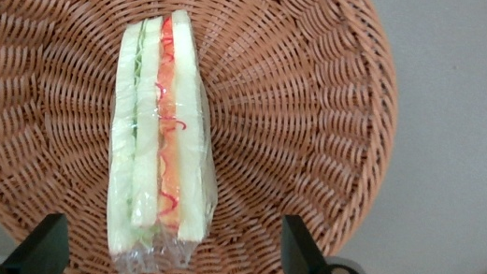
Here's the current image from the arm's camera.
Vertical direction from the gripper's centerline to the basket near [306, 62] in wrist view: up
TCP delta to the sandwich (centimeters; use signs: + is right and down and forward): (-1.3, -2.4, 3.4)
the basket left/right of gripper: right
